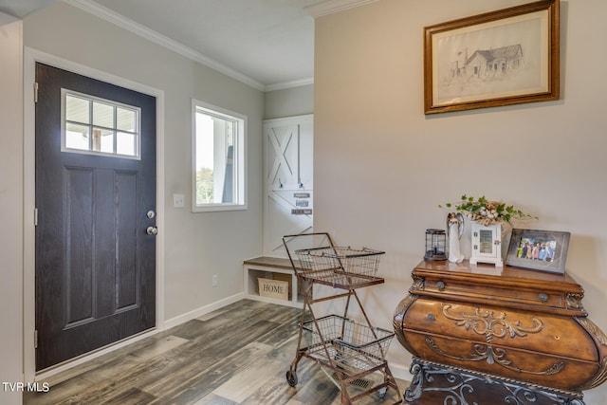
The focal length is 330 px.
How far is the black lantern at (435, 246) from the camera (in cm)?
205.0
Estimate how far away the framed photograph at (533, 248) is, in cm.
171.6
